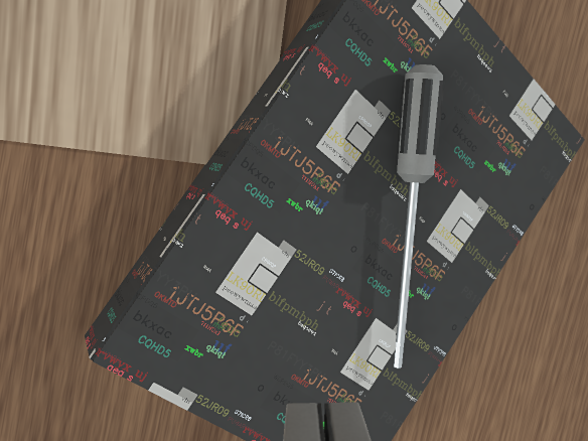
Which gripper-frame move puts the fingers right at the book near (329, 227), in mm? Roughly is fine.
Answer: Right 9 mm / up 13 mm / forward 87 mm
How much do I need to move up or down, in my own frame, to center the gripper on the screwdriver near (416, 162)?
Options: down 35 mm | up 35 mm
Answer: up 35 mm
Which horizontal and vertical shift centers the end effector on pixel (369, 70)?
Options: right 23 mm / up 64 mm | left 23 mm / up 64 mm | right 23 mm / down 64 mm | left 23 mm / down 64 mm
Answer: right 23 mm / up 64 mm
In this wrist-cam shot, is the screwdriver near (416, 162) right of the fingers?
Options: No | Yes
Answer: Yes
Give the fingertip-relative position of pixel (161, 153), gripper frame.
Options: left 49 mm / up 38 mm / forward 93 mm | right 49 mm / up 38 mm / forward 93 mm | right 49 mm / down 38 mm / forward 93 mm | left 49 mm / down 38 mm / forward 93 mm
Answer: left 49 mm / up 38 mm / forward 93 mm
